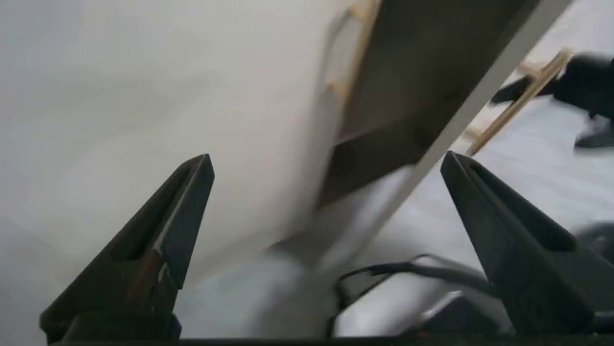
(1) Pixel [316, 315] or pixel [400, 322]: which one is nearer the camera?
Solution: pixel [400, 322]
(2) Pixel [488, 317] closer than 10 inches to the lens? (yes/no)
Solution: No.
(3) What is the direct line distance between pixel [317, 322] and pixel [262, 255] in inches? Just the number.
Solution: 8.7
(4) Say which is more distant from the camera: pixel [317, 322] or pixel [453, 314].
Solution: pixel [317, 322]
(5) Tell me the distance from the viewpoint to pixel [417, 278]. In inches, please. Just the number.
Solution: 24.5
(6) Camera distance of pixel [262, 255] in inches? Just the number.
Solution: 33.4
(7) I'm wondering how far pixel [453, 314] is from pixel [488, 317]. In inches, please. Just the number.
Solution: 2.7
